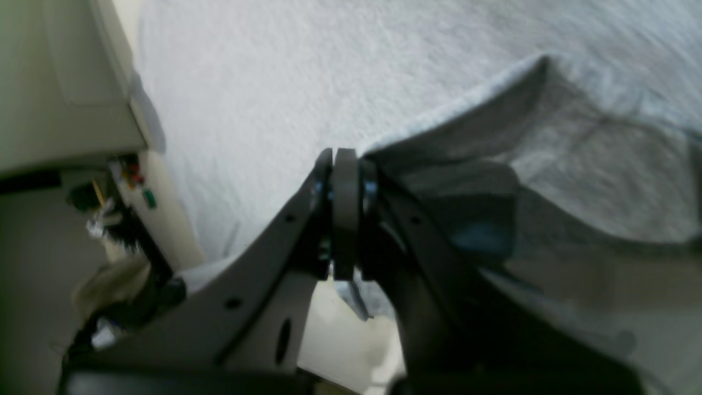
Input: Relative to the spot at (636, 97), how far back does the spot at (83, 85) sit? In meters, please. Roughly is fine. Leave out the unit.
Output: 0.45
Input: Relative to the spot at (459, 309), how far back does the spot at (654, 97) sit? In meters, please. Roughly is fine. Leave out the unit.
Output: 0.04
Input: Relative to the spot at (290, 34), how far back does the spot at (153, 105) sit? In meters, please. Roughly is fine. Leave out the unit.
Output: 0.27
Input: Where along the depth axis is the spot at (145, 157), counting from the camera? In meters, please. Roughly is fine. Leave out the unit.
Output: 0.63
